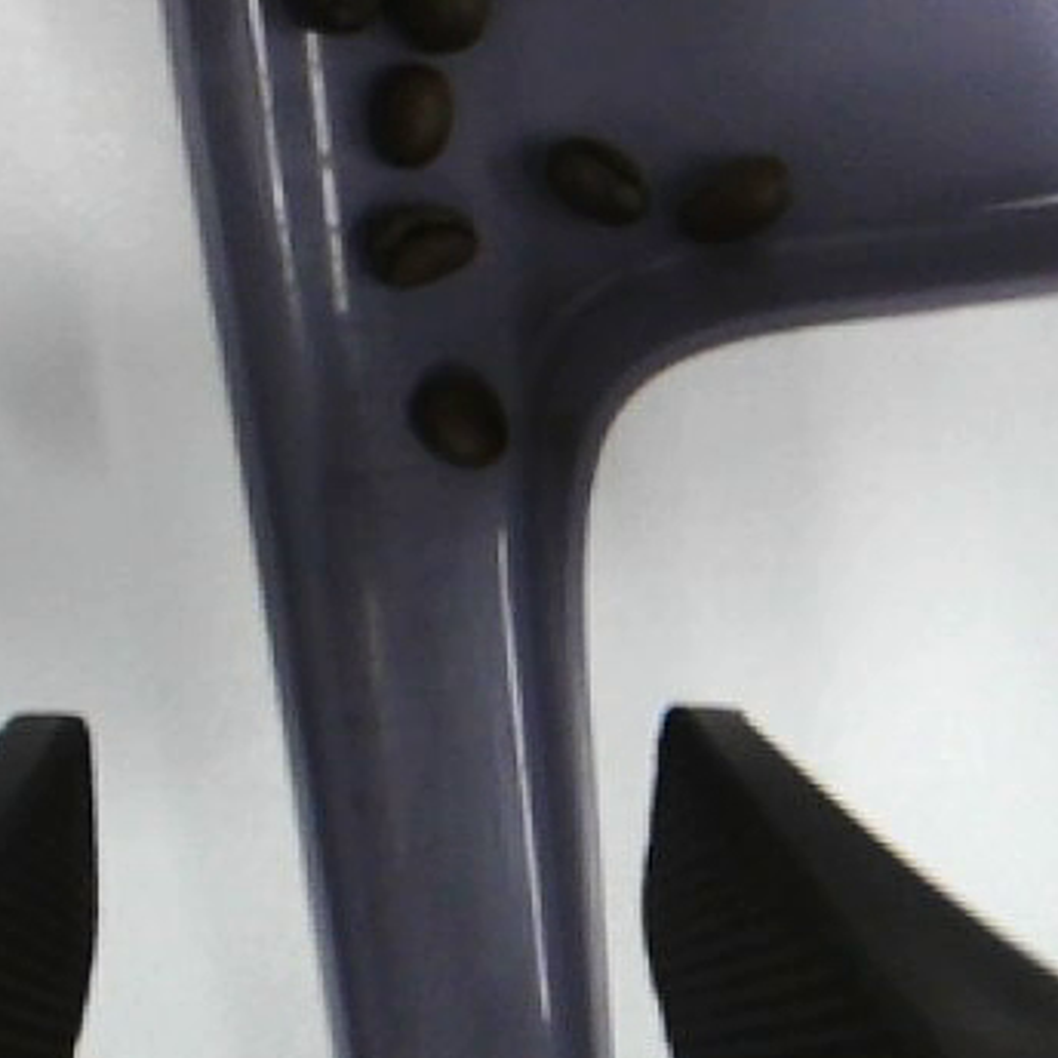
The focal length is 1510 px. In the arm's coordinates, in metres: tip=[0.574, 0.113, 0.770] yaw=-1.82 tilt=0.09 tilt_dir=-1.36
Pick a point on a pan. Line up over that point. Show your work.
Pan: pixel (899, 29)
Spot straight below the gripper: (332, 592)
Gap right in the image ≈ 0.054 m
Gap up in the image ≈ 0.059 m
Image right, in the arm's axes = (cos(yaw), sin(yaw)) = (cos(-1.82), sin(-1.82)) = (-0.247, -0.969)
Image up, in the arm's axes = (-sin(yaw), cos(yaw)) = (0.969, -0.247)
Move = gap right × image right + gap up × image up = 0.054 × (-0.247, -0.969) + 0.059 × (0.969, -0.247) = (0.044, -0.067) m
New position = tip + move = (0.574, 0.113) + (0.044, -0.067) = (0.618, 0.046) m
Distance to move = √(0.044² + (-0.067)²) = 0.080 m
Lined up to begin with (within 0.02 m)? 0.080 ≥ 0.02, so no
